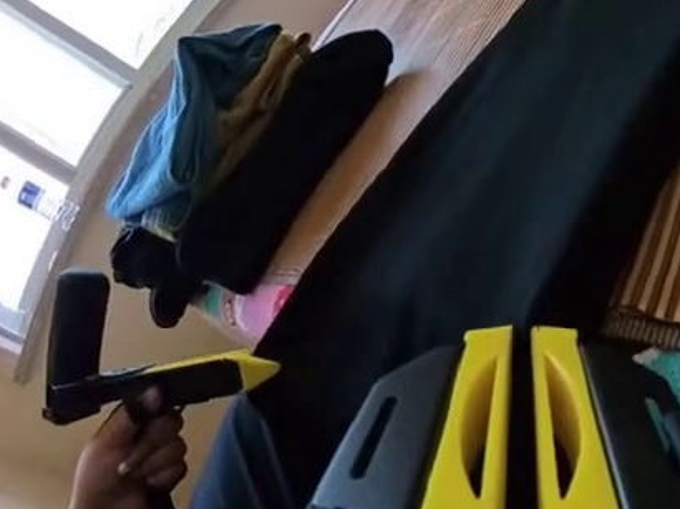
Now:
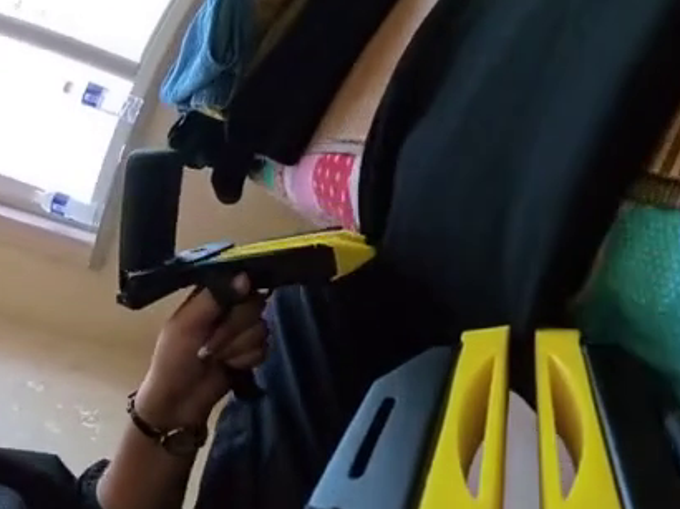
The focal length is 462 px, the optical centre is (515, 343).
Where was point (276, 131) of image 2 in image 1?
[231, 259]
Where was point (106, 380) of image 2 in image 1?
[27, 505]
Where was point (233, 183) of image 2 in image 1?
[173, 308]
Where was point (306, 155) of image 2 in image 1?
[261, 284]
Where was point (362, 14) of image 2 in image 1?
[322, 143]
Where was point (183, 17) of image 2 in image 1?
[126, 126]
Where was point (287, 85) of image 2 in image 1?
[244, 211]
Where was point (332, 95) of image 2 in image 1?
[289, 224]
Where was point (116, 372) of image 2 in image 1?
[36, 496]
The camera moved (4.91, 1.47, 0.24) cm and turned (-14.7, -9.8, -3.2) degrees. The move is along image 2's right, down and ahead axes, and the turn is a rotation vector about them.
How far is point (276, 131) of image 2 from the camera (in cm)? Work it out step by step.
Match in image 1: (231, 259)
Lens distortion: too large to triangulate
Estimated depth ≈ 50.3 cm
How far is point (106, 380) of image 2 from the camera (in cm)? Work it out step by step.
Match in image 1: (27, 505)
Lens distortion: too large to triangulate
Estimated depth ≈ 116.7 cm
